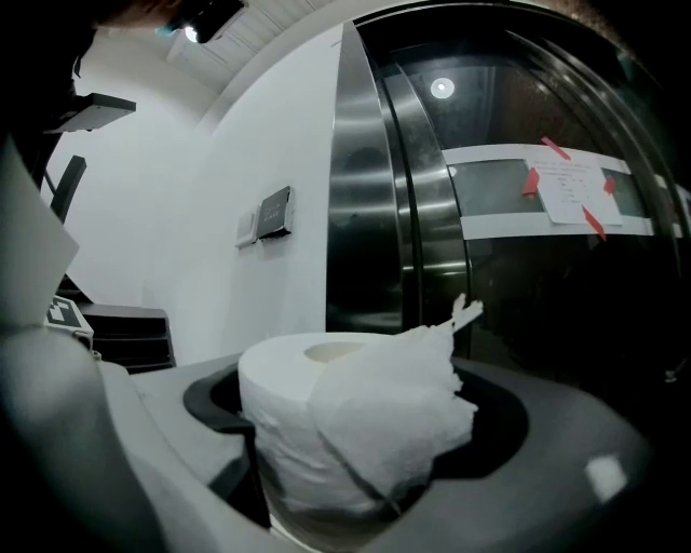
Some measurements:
Compare the depth of pixel 381,238 and pixel 219,159; which is closer to the camera? pixel 381,238
Compare the depth of pixel 251,224 and pixel 464,347; which is closer to the camera? pixel 464,347
Compare the depth of pixel 487,177 and pixel 378,210; which is closer to the camera? pixel 378,210
How far away does pixel 313,247 sit from the point where this was shot, in mm? Digits only. 240
Pixel 381,238 is how far from pixel 487,177, in mm? Digits only. 375
Report the point-to-point distance between pixel 313,247 and pixel 464,347. Answer in mm. Digits only. 341
Can you measure pixel 219,159 to pixel 378,210, in mm? Digits only. 980
